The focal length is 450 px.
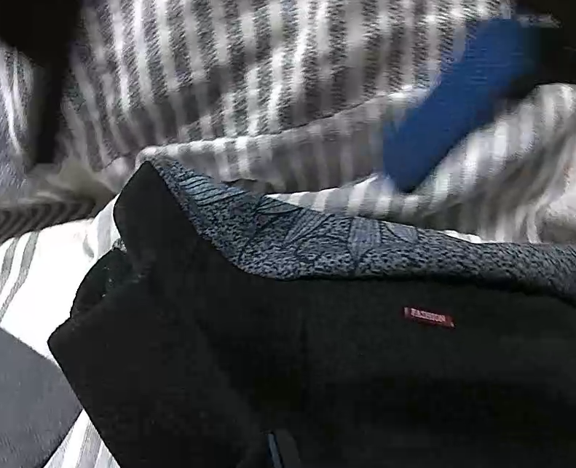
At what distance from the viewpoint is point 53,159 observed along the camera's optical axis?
19.5 centimetres

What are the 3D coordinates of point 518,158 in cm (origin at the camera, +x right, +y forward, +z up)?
(10.9, 19.1, 4.0)

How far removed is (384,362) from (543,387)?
80mm

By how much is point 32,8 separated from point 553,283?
28.2cm

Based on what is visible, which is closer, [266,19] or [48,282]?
[266,19]

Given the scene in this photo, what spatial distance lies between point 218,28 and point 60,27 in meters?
0.071

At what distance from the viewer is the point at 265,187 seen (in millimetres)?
201

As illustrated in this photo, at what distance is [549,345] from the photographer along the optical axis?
0.622 feet

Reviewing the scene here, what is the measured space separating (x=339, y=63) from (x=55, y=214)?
0.528 ft

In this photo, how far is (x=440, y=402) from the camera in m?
0.176

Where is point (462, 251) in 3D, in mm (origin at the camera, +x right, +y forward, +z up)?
(80, 196, -5)

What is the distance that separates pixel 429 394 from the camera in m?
0.177

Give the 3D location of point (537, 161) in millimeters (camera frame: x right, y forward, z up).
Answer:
(121, 193, 40)

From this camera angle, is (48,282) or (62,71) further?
(48,282)

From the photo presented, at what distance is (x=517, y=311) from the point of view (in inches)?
8.01

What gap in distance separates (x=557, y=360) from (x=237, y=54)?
197 millimetres

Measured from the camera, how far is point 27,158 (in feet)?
0.629

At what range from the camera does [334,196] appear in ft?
0.672

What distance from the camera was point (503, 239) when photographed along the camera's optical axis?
0.717ft

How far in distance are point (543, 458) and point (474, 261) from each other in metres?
0.094
